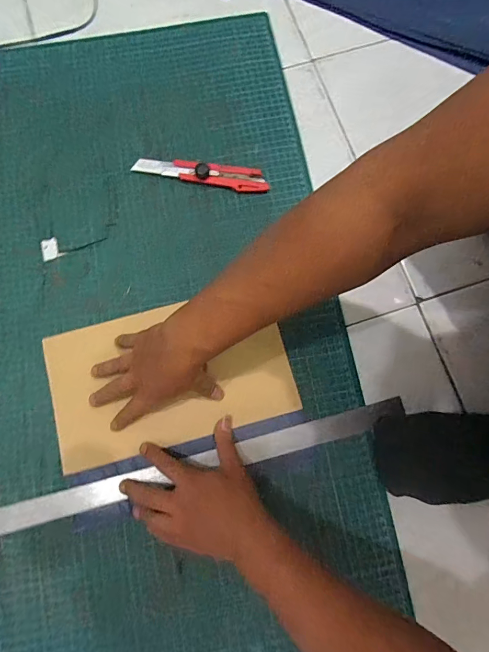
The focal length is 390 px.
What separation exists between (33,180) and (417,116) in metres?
0.587

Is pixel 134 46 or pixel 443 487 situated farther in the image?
pixel 134 46

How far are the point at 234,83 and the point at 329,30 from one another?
18.6 centimetres

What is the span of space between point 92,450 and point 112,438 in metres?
0.028

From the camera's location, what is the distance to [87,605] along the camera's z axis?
1.492 feet

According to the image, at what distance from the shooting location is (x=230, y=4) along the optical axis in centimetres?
59.6

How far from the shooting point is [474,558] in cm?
49.0

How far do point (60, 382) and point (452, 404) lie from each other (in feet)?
1.608

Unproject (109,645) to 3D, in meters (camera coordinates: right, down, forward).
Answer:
(-0.151, 0.353, 0.448)

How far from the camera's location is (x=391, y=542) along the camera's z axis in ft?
1.585

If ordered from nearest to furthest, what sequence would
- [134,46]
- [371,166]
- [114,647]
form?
[371,166] → [114,647] → [134,46]

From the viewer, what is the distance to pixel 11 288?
492 millimetres

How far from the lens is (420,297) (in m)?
0.538

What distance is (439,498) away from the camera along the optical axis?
19.16 inches

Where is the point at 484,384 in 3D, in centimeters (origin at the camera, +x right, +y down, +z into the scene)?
(29.7, 7.0, 51.1)

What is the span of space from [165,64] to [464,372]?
604mm

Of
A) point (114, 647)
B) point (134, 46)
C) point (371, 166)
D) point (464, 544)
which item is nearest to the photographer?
point (371, 166)

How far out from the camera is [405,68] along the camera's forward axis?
1.971ft

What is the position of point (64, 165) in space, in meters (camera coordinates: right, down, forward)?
(-0.256, -0.228, 0.525)

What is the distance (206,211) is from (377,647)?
481mm

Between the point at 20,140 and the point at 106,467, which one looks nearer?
the point at 106,467

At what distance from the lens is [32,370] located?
0.486 meters
